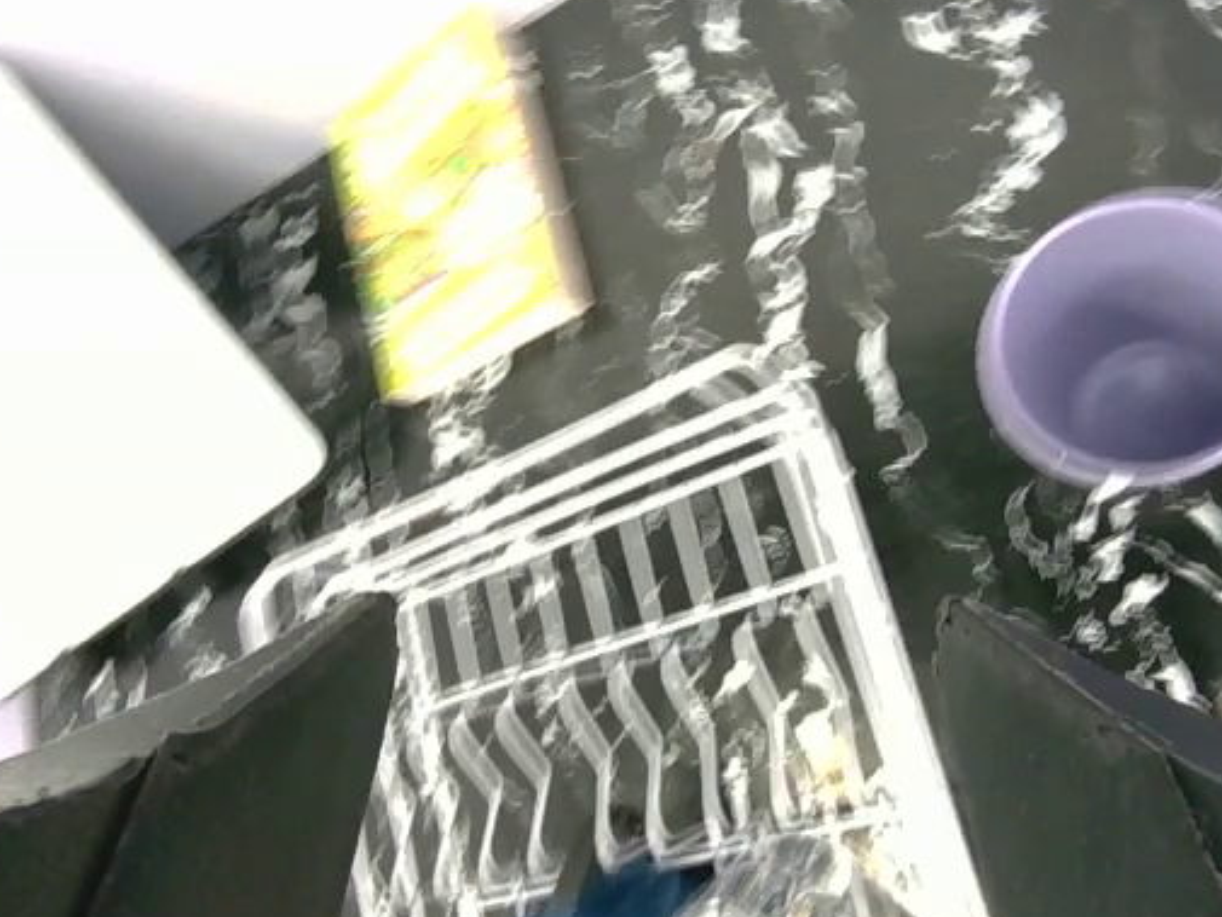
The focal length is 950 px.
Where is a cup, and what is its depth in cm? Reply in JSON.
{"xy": [1148, 330], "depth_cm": 38.0}
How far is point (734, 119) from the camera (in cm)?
50.3
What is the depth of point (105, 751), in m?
0.086
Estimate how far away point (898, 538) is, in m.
0.441
